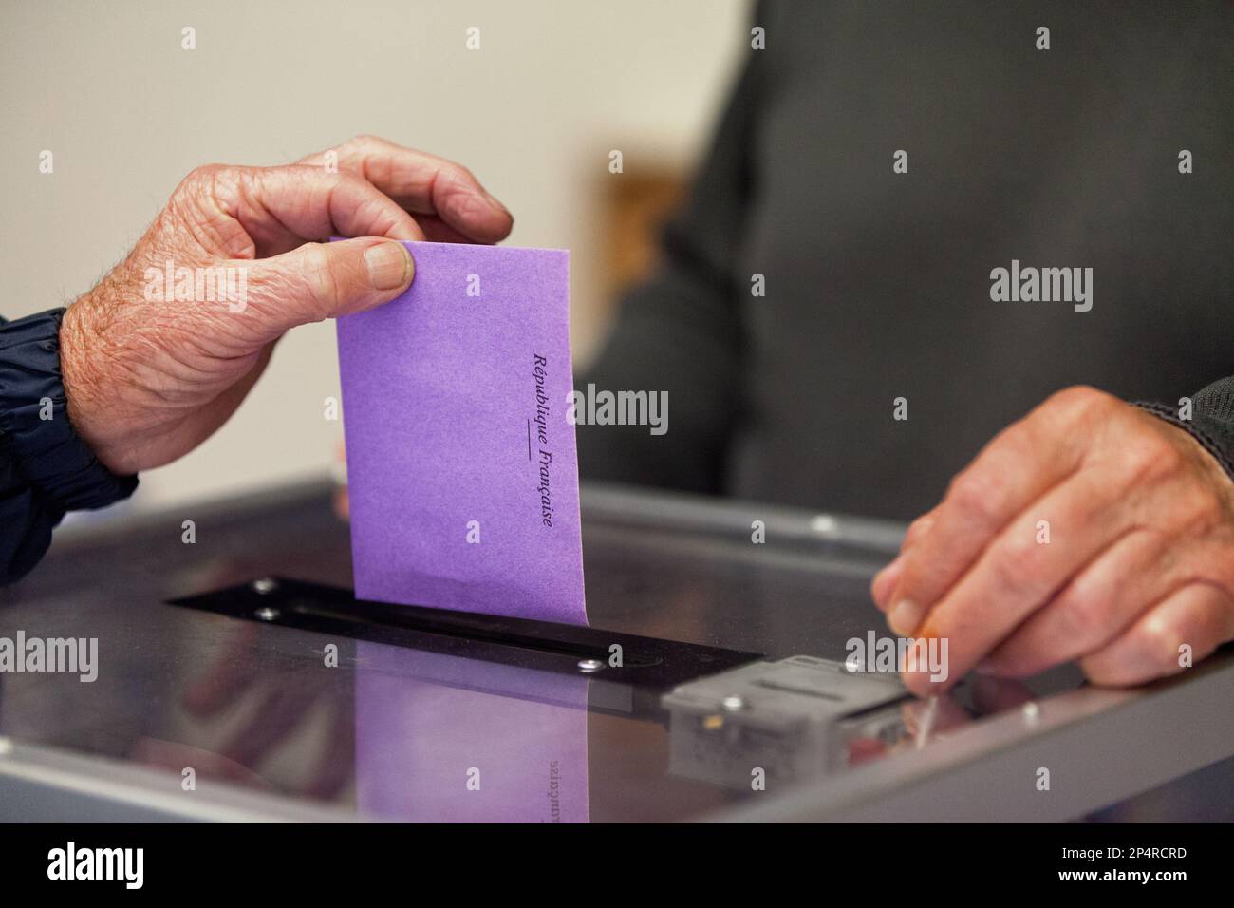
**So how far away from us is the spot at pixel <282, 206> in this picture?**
approximately 97.2 cm

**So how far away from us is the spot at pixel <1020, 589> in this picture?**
approximately 77.5 cm

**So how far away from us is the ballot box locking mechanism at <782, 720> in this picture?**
approximately 75.4 cm

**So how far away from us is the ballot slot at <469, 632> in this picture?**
approximately 89.6 cm

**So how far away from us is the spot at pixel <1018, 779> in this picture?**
approximately 72.1 cm

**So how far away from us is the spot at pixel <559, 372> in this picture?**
approximately 84.4 cm

